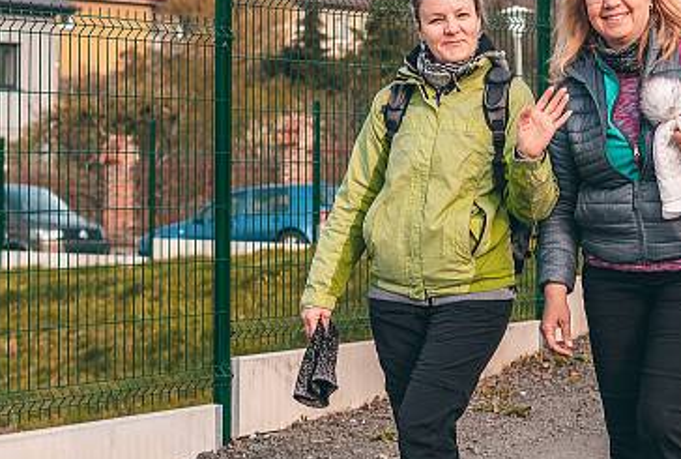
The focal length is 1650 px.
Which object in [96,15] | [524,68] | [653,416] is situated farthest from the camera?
[524,68]

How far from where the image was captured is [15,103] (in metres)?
7.77

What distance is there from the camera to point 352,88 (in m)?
9.50

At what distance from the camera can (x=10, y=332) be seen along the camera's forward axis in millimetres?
7928

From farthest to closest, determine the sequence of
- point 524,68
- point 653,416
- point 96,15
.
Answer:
1. point 524,68
2. point 96,15
3. point 653,416

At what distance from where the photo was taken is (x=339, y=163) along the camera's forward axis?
9.46 metres

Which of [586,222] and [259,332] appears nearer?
[586,222]

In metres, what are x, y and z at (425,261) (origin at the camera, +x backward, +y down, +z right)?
(-5.28, 0.10, 0.27)

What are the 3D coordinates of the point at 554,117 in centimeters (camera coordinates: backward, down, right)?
(-517, -35, 67)

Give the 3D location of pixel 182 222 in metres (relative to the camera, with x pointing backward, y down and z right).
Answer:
(-8.69, -0.04, -0.82)

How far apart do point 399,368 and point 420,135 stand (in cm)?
76

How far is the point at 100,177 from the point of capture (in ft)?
27.2

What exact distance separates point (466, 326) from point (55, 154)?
10.8ft

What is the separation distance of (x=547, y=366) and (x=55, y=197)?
12.2 feet

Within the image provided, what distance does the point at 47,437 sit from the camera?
788 centimetres

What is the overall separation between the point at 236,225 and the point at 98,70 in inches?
47.7

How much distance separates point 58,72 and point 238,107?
3.86 ft

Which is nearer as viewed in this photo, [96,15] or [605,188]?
[605,188]

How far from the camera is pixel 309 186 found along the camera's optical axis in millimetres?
9360

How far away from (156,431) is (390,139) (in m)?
3.34

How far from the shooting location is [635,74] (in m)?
5.33

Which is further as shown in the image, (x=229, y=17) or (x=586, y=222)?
(x=229, y=17)

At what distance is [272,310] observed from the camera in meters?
9.15
